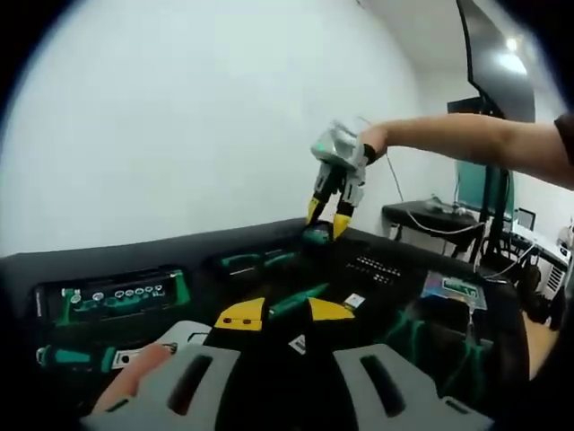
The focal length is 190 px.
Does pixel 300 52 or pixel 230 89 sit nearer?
pixel 230 89

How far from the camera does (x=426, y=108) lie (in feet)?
4.47

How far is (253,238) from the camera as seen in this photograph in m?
0.39

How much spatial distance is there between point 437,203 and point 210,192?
129.3cm

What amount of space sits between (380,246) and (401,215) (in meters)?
0.85

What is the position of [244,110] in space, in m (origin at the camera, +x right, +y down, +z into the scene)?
(-0.124, -0.280, 0.445)

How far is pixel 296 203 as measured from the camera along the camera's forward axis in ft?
2.07

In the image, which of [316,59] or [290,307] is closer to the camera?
[290,307]

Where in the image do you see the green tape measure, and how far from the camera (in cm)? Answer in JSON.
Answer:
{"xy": [316, 235], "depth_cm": 33.9}

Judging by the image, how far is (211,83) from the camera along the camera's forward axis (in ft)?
1.20

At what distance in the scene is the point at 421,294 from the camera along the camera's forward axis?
0.595 ft

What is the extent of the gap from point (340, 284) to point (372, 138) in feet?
0.85

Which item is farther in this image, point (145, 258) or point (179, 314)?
point (145, 258)

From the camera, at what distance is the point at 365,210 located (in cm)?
93.6

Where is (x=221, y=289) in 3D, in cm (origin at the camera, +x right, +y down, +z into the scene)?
(-7.6, 8.2, 18.7)

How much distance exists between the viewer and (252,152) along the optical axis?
0.49 m

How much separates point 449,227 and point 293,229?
0.91 metres

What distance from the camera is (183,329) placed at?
0.12 meters
